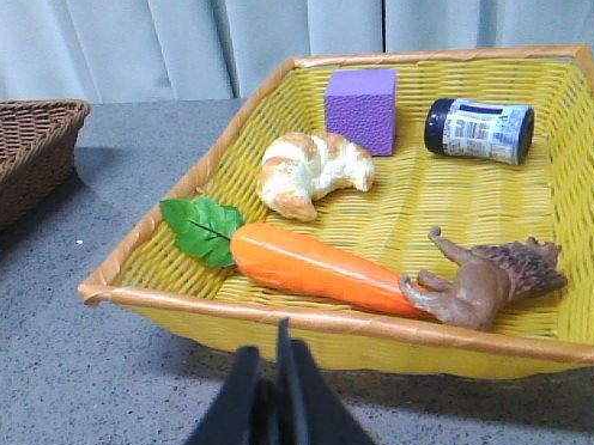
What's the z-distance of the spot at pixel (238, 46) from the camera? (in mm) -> That's 727 millimeters.
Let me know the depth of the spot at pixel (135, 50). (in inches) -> I'd estimate 29.9 inches.
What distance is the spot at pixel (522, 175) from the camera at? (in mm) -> Approximately 490 millimeters.
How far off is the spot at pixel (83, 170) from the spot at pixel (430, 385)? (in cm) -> About 44.9 centimeters apart.
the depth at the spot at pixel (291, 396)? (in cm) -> Approximately 9.0 centimeters.
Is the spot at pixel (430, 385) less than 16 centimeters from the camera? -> no
